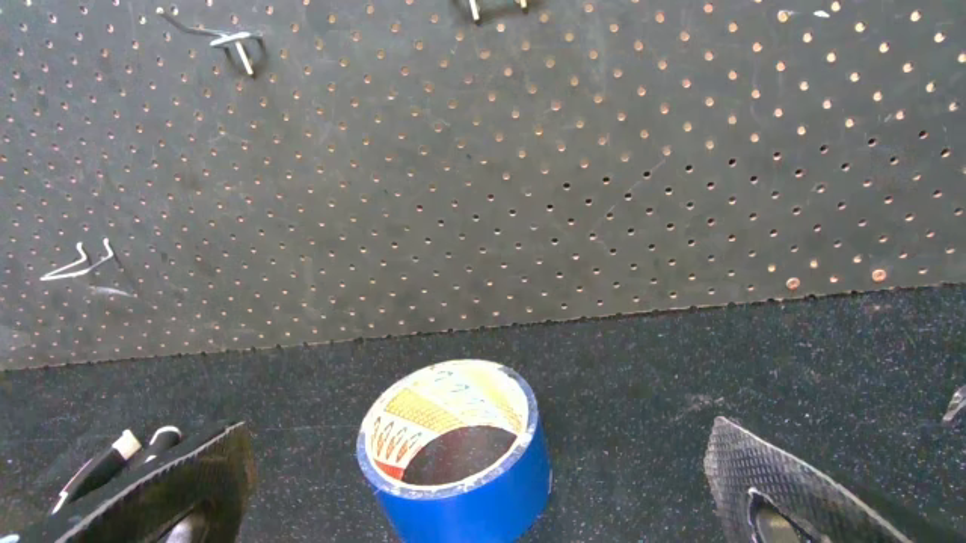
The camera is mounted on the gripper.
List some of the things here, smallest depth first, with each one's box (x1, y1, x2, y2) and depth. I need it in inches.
1. blue tape roll: [356, 360, 552, 543]; 8.8 in
2. metal pegboard hook: [155, 6, 264, 77]; 12.4 in
3. black marker: [51, 430, 140, 514]; 13.1 in
4. black pegboard: [0, 0, 966, 368]; 13.5 in
5. black marker: [131, 425, 181, 468]; 14.1 in

